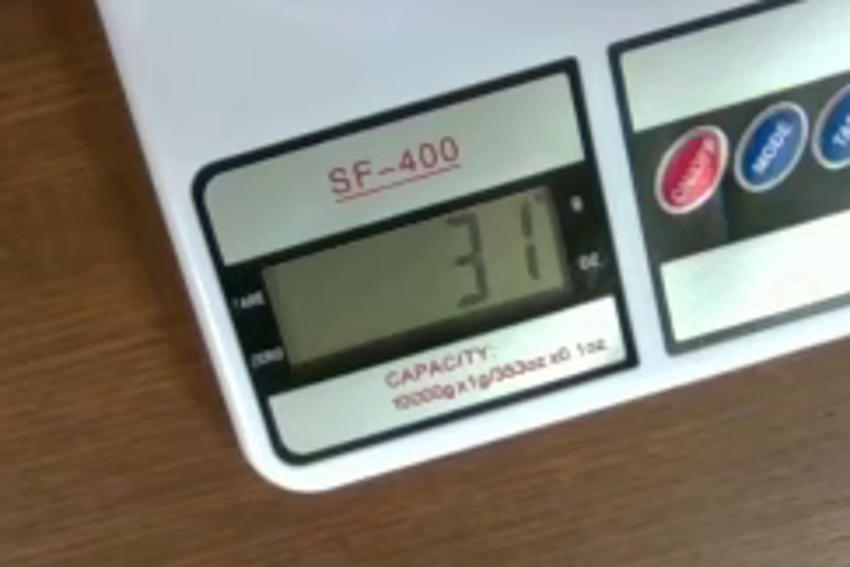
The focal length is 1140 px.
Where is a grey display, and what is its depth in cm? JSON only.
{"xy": [445, 271], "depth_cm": 19.9}
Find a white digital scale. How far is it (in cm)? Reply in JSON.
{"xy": [578, 61], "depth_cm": 19.0}
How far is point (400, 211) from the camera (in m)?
0.20
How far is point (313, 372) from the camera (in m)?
0.20
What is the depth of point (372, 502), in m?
0.23
